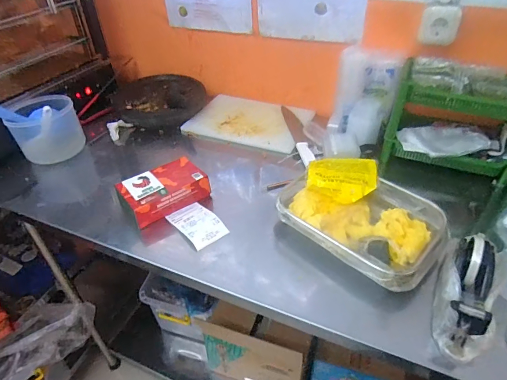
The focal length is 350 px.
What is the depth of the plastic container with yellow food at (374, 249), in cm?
69.4
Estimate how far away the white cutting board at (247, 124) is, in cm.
108.5
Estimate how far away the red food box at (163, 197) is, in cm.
78.6
